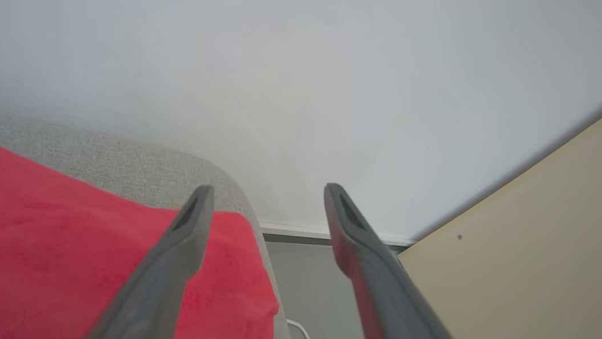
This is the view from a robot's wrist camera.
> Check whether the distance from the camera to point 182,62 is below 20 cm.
No
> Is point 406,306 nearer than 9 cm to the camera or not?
Yes
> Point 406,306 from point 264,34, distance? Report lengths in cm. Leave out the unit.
32.8
